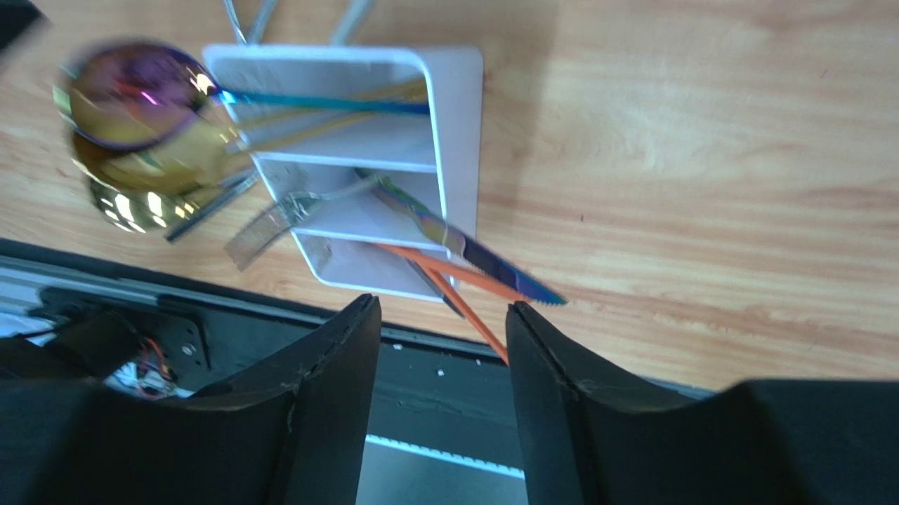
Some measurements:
The iridescent knife: still ahead of the fingertips after they advance 40mm in the direction they face? (Y/N)
=> Y.
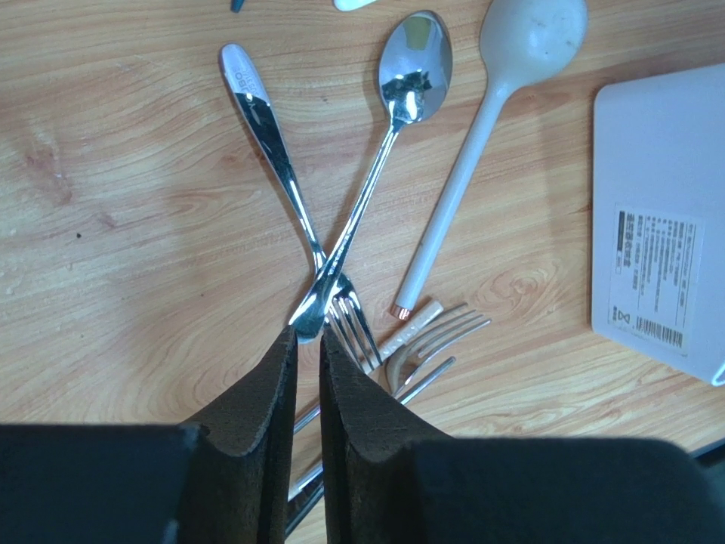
The fork @ x=456, y=323: still ahead of the fingertips after they advance 100mm in the direction they face? (Y/N)
=> N.
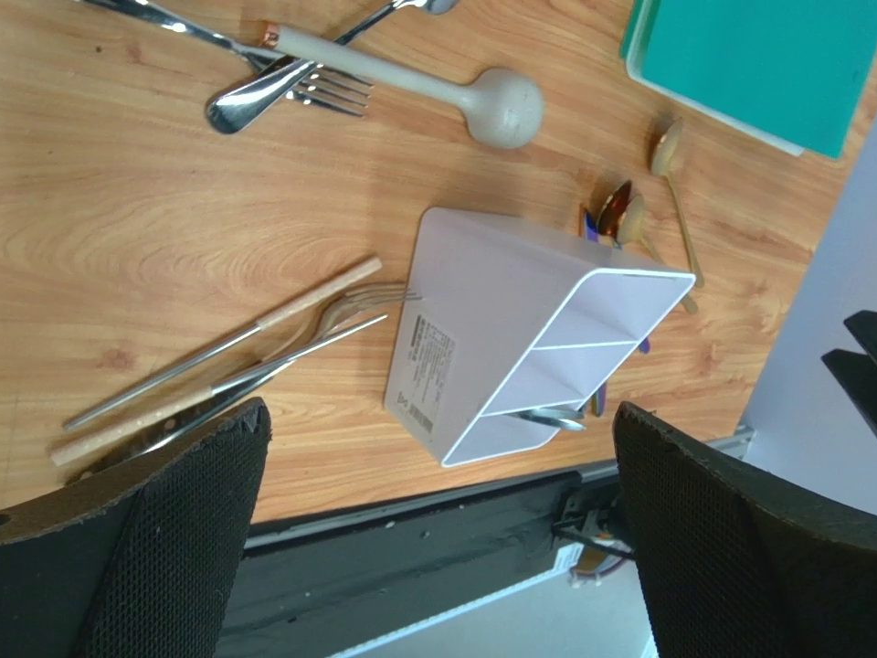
The handle @ x=119, y=430: still ahead of the fingertips after they advance 30mm in the direction they face? (Y/N)
=> Y.
